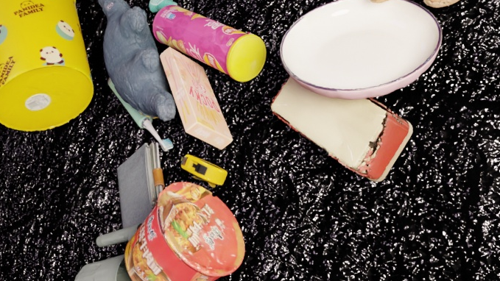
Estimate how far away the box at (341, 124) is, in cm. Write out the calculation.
Opposite edges: (283, 84), (397, 158)
True size parallel to the image plane ≈ 16.8 cm
Size in the image = √((397 − 283)² + (158 − 84)²) = 136 px
Focal length ≈ 680 px
Distance from the camera = focal length × true size / size in the image = 680 × 16.8 / 136 = 84.0 cm
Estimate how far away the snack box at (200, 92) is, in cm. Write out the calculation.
Opposite edges: (172, 48), (214, 147)
True size parallel to the image plane ≈ 16.1 cm
Size in the image = √((214 − 172)² + (147 − 48)²) = 108 px
Distance from the camera = focal length × true size / size in the image = 680 × 16.1 / 108 = 101.4 cm
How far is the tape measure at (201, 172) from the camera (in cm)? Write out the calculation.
Opposite edges: (182, 160), (224, 181)
True size parallel to the image plane ≈ 6.7 cm
Size in the image = √((224 − 182)² + (181 − 160)²) = 47 px
Distance from the camera = focal length × true size / size in the image = 680 × 6.7 / 47 = 96.9 cm
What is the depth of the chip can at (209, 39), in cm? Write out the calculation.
Opposite edges: (156, 12), (263, 66)
True size parallel to the image plane ≈ 18.7 cm
Size in the image = √((263 − 156)² + (66 − 12)²) = 120 px
Distance from the camera = focal length × true size / size in the image = 680 × 18.7 / 120 = 106.0 cm
